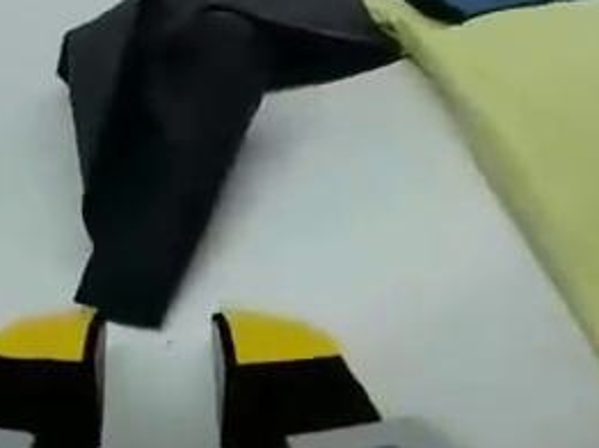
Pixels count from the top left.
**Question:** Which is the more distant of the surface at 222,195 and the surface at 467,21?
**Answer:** The surface at 467,21.

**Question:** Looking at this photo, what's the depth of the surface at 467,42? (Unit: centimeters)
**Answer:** ~24.4 centimetres.

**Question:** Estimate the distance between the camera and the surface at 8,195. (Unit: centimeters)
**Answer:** ~15.9 centimetres.

